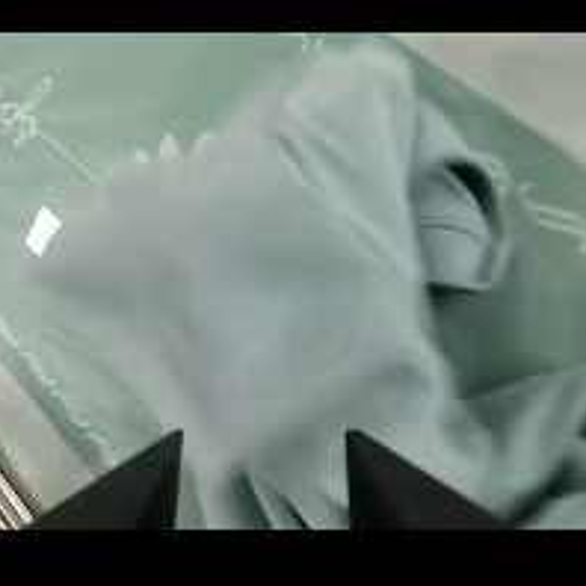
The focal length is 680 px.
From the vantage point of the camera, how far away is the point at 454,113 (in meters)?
0.268

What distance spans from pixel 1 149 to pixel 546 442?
0.350 m

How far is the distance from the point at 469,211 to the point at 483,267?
23 millimetres

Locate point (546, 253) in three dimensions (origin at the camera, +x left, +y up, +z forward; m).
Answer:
(-0.092, 0.015, 0.255)

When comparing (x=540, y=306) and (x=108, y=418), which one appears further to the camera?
(x=108, y=418)

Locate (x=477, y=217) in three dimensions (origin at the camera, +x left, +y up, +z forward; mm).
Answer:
(-71, 29, 267)

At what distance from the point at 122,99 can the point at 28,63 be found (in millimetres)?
82

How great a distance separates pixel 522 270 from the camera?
26.0 centimetres

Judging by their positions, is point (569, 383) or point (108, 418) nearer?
point (569, 383)

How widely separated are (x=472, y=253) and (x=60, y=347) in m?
0.252

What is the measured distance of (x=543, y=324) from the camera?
257 millimetres

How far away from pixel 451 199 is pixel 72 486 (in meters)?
0.285

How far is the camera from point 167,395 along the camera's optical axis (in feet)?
1.142

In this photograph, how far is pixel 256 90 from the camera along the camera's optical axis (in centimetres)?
31.5

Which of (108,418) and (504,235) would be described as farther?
(108,418)

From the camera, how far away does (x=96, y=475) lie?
1.291 ft

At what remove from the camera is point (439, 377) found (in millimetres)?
276

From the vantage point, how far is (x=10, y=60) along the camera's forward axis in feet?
1.332

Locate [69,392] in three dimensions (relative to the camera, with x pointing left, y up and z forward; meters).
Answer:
(0.134, -0.060, 0.400)

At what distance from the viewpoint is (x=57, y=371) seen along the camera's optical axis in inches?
15.94
